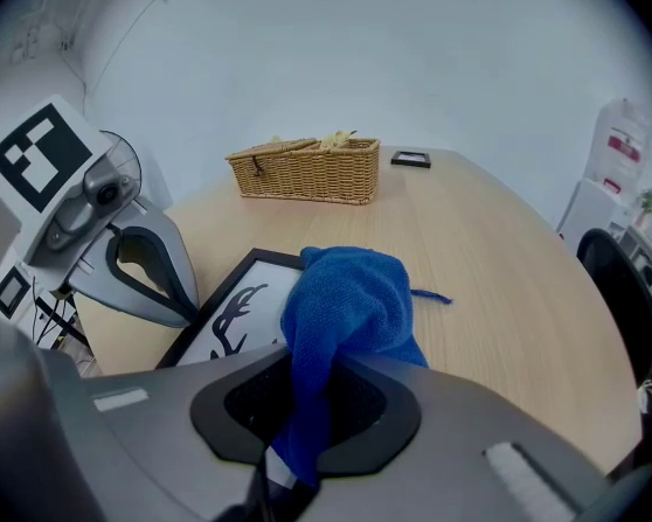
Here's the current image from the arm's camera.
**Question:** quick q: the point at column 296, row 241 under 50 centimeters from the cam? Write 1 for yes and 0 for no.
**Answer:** 1

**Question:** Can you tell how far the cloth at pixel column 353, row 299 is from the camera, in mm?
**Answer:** 96 millimeters

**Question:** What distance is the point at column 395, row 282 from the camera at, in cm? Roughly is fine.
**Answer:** 11 centimeters

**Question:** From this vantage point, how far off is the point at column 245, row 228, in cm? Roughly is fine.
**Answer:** 27 centimeters

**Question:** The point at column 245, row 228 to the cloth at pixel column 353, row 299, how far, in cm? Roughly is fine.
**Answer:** 24 centimeters

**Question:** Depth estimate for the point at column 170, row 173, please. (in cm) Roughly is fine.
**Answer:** 102 centimeters

